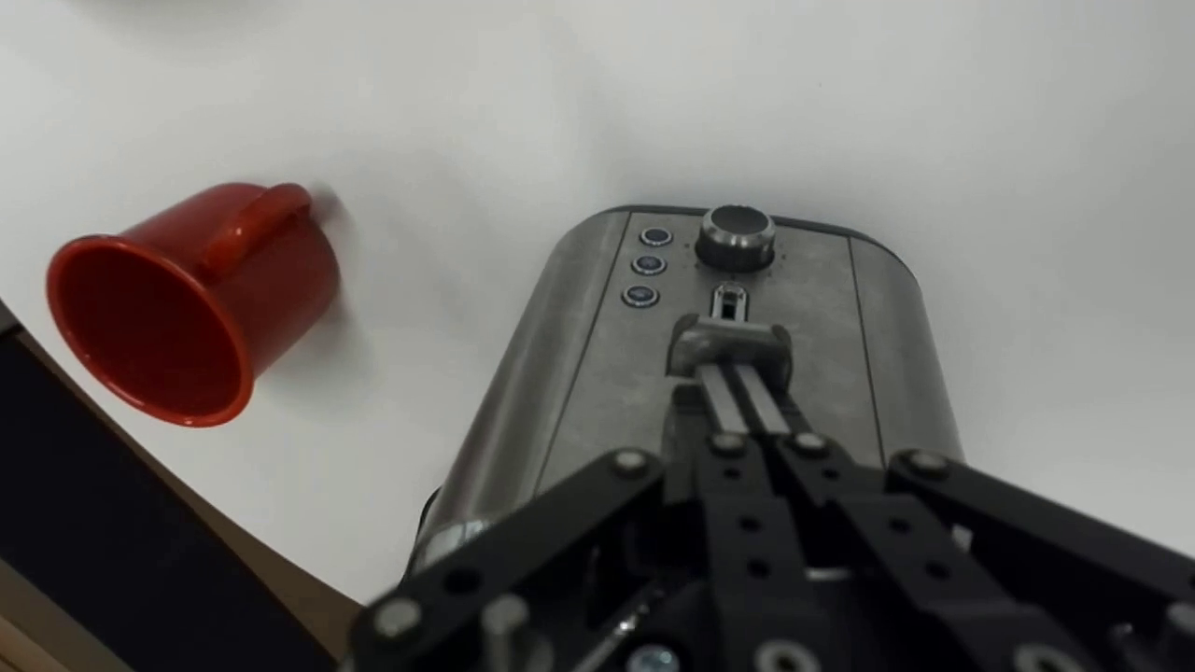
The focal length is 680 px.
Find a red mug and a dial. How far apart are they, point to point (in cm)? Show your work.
Red mug: at (271, 280), depth ≈ 29.8 cm
Dial: at (737, 240), depth ≈ 23.0 cm
Difference in the image plane ≈ 18.9 cm
Depth difference = 29.8 - 23.0 = 6.8 cm
Total distance = √(difference in the image plane² + depth difference²) = √(18.9² + 6.8²) = 20.1 cm
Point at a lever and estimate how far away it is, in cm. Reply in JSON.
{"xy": [728, 341], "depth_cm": 17.3}
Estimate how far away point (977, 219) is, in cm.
27.5
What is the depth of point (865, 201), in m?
0.281
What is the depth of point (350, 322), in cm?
37.0
